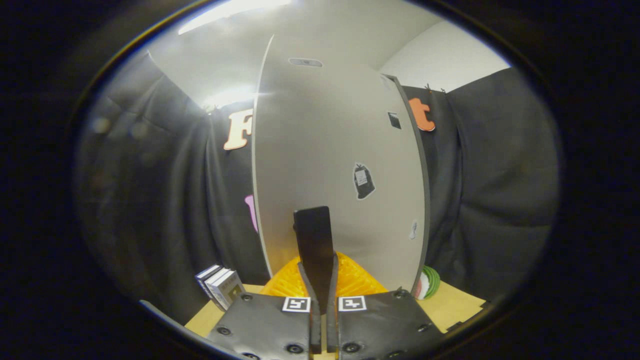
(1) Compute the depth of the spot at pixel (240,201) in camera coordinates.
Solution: 662 mm
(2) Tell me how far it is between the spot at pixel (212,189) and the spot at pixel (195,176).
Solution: 119 mm
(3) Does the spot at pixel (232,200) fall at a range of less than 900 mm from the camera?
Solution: Yes
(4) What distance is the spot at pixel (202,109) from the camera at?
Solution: 645 mm
